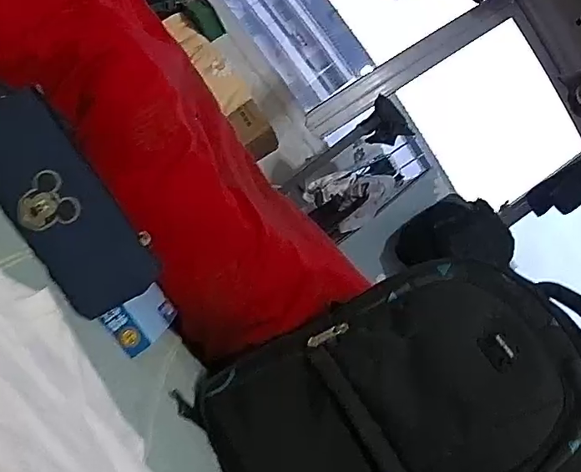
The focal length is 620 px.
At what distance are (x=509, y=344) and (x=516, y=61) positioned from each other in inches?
93.60

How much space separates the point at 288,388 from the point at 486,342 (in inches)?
8.21

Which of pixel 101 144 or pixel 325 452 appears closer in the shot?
pixel 325 452

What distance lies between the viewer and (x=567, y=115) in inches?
104.98

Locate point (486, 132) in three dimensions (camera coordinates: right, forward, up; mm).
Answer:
(882, 2674, 476)

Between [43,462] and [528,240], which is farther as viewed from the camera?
[528,240]

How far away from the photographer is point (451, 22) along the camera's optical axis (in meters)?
2.603

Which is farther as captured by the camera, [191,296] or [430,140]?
[430,140]

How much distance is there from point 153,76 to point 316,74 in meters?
2.004

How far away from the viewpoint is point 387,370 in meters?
0.603

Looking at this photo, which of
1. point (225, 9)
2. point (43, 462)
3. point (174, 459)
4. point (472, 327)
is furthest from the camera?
point (225, 9)

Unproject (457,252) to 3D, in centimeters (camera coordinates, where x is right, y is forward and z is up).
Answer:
(48.1, 174.3, -3.7)

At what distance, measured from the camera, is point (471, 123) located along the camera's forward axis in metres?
2.666

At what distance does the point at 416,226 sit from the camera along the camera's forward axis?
6.055ft

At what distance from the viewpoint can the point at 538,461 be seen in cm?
53.8

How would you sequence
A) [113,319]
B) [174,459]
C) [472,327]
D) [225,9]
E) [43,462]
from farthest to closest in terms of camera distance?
[225,9]
[472,327]
[113,319]
[174,459]
[43,462]

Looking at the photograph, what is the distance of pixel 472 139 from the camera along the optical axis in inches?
105.21

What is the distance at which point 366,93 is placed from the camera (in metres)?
2.588

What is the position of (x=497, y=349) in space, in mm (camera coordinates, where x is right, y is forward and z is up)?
(212, 600, -107)

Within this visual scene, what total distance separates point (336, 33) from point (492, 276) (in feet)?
6.935

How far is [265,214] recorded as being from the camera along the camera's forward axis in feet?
2.555

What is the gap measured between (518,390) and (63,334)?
43.5 cm

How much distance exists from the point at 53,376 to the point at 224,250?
37.5 cm
